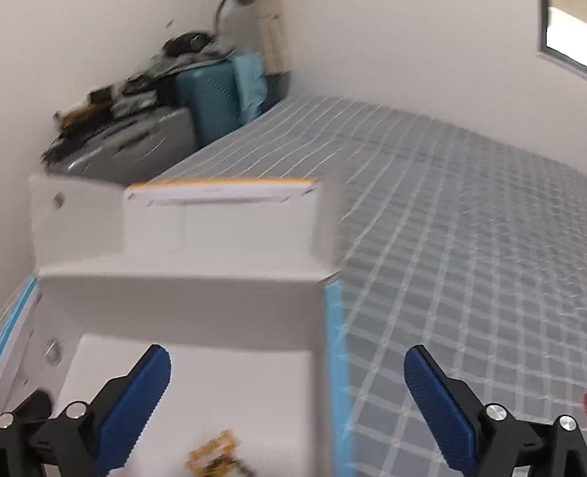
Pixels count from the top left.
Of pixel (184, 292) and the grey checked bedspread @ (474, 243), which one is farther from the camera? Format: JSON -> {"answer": "grey checked bedspread @ (474, 243)"}
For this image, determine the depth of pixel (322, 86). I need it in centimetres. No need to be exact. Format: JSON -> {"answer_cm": 112}
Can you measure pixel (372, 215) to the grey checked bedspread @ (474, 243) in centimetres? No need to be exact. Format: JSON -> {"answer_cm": 21}
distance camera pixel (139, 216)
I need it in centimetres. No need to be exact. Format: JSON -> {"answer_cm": 48}
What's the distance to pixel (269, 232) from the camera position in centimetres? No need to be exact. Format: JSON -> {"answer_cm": 48}
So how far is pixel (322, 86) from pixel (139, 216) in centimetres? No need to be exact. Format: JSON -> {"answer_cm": 97}
